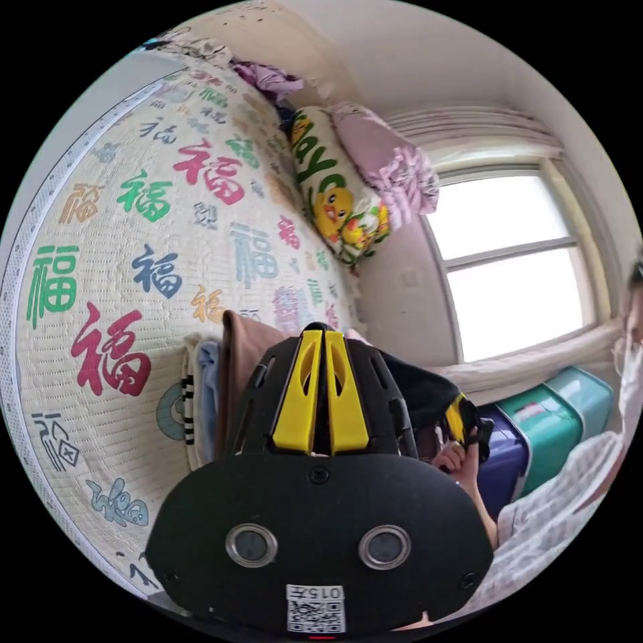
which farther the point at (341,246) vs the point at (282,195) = The point at (341,246)
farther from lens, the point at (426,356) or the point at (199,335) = The point at (426,356)
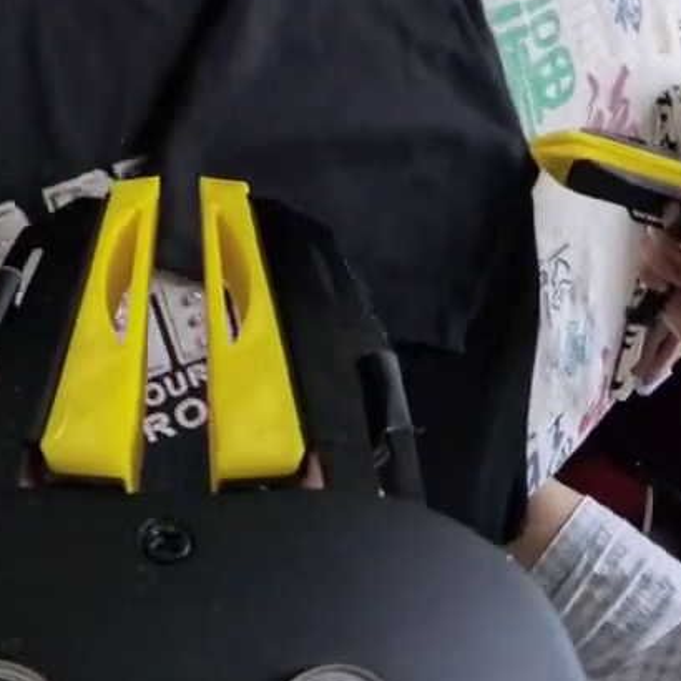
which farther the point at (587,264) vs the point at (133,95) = The point at (587,264)
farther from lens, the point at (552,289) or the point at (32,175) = The point at (552,289)
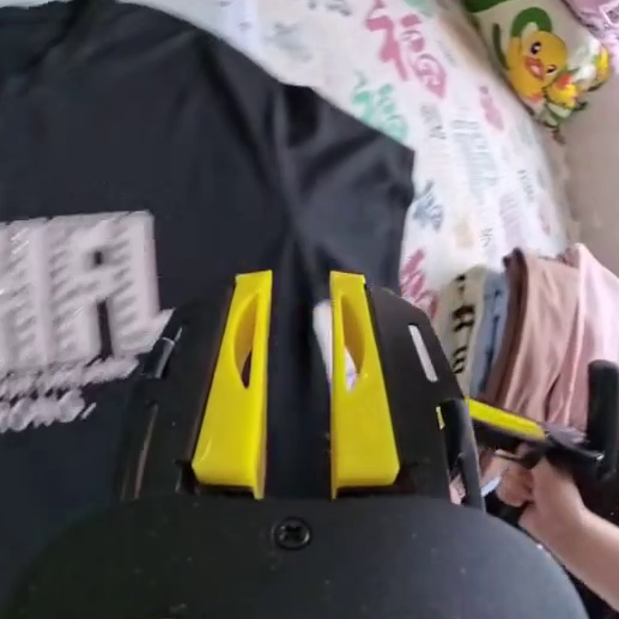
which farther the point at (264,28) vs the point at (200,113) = The point at (264,28)
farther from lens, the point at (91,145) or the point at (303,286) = The point at (303,286)
